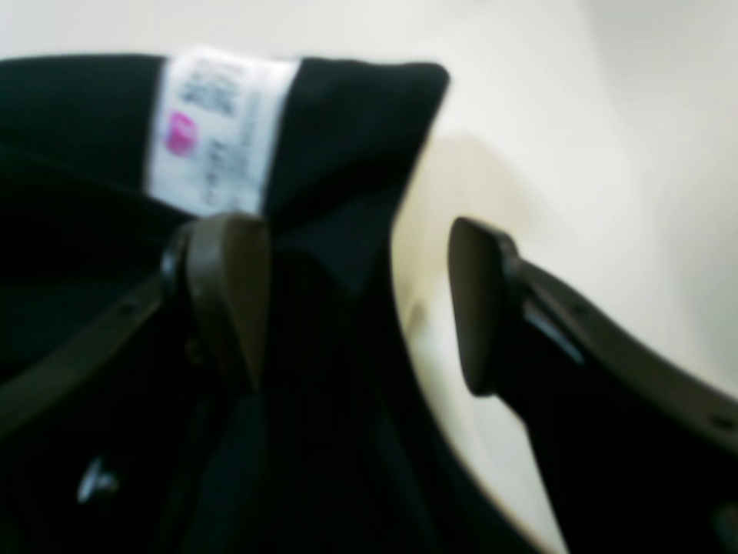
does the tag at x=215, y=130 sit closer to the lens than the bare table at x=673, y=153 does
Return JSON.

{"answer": true}

